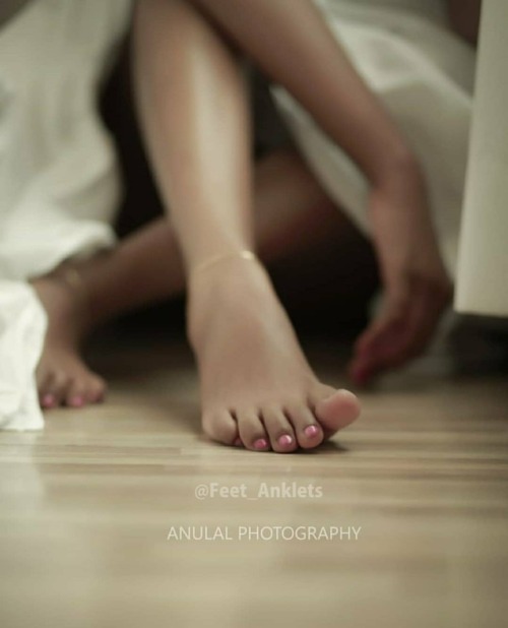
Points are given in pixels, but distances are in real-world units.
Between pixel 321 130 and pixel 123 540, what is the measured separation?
0.54 meters

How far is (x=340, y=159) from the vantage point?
32.2 inches

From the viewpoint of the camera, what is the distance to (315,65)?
752 millimetres

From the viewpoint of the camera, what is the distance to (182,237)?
719mm

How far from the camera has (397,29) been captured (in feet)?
2.92

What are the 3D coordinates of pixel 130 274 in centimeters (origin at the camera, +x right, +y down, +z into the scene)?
(-13, -4, 87)

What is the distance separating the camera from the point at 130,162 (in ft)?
3.52

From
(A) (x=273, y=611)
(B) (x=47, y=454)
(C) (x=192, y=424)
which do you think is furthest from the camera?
(C) (x=192, y=424)

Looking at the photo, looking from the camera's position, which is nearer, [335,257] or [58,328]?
[58,328]

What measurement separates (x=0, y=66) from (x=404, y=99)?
0.43 m

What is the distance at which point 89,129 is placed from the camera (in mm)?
873

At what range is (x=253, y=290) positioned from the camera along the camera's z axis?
66cm

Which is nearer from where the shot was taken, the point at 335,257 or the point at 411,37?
the point at 411,37

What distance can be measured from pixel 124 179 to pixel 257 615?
85 centimetres

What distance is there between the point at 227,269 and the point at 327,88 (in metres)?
0.21

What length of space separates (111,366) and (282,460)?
459 millimetres

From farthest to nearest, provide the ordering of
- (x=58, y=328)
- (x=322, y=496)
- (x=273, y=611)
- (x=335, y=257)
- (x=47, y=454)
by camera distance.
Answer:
(x=335, y=257), (x=58, y=328), (x=47, y=454), (x=322, y=496), (x=273, y=611)

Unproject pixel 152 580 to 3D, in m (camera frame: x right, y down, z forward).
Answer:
(-0.04, 0.11, 0.34)

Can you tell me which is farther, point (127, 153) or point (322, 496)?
point (127, 153)

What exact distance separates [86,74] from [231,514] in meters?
0.63

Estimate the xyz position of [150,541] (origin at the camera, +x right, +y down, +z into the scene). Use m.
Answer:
(-0.05, 0.11, 0.38)

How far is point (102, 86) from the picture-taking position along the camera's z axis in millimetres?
979

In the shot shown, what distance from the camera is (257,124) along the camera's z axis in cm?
105
